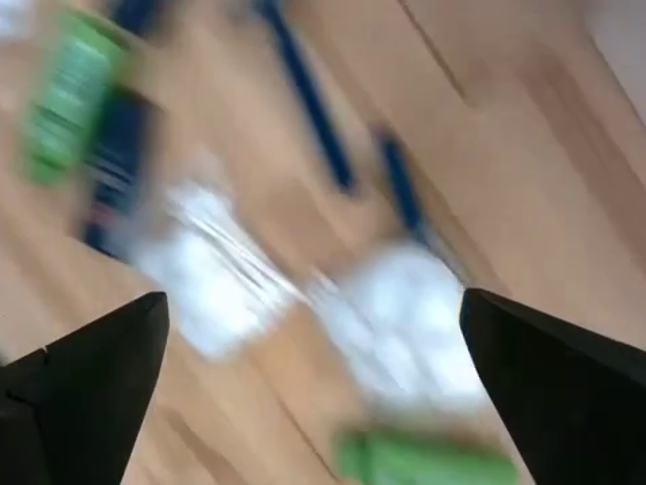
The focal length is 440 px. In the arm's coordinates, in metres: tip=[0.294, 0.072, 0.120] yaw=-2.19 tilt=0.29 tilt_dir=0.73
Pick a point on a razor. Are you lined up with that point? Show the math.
Razor: at (306, 88)
Going straight down, the gripper lands at: (373, 206)
Offset right in the image ≈ -0.035 m
Offset up in the image ≈ 0.058 m
Image right, in the arm's axes = (cos(yaw), sin(yaw)) = (cos(-2.19), sin(-2.19)) = (-0.580, -0.814)
Image up, in the arm's axes = (-sin(yaw), cos(yaw)) = (0.814, -0.580)
Move = offset right × image right + offset up × image up = -0.035 × (-0.580, -0.814) + 0.058 × (0.814, -0.580) = (0.068, -0.005) m
Target = tip + move = (0.294, 0.072) + (0.068, -0.005) = (0.362, 0.067) m
Distance to move = √(0.068² + (-0.005)²) = 0.068 m
Lined up (within 0.02 m)? 0.068 ≥ 0.02, so no
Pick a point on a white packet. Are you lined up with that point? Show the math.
White packet: at (395, 317)
Going straight down, the gripper lands at: (373, 206)
Offset right in the image ≈ 0.016 m
Offset up in the image ≈ -0.060 m
Image right, in the arm's axes = (cos(yaw), sin(yaw)) = (cos(-2.19), sin(-2.19)) = (-0.580, -0.814)
Image up, in the arm's axes = (-sin(yaw), cos(yaw)) = (0.814, -0.580)
Move = offset right × image right + offset up × image up = 0.016 × (-0.580, -0.814) + (-0.060) × (0.814, -0.580) = (-0.058, 0.022) m
Target = tip + move = (0.294, 0.072) + (-0.058, 0.022) = (0.236, 0.094) m
Distance to move = √((-0.058)² + 0.022²) = 0.062 m
Lined up (within 0.02 m)? 0.062 ≥ 0.02, so no
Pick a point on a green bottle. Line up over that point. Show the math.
Green bottle: at (70, 88)
Going straight down, the gripper lands at: (373, 206)
Offset right in the image ≈ -0.155 m
Offset up in the image ≈ 0.059 m
Image right, in the arm's axes = (cos(yaw), sin(yaw)) = (cos(-2.19), sin(-2.19)) = (-0.580, -0.814)
Image up, in the arm's axes = (-sin(yaw), cos(yaw)) = (0.814, -0.580)
Move = offset right × image right + offset up × image up = -0.155 × (-0.580, -0.814) + 0.059 × (0.814, -0.580) = (0.138, 0.092) m
Target = tip + move = (0.294, 0.072) + (0.138, 0.092) = (0.432, 0.164) m
Distance to move = √(0.138² + 0.092²) = 0.166 m
Lined up before moving (within 0.02 m)? 0.166 ≥ 0.02, so no
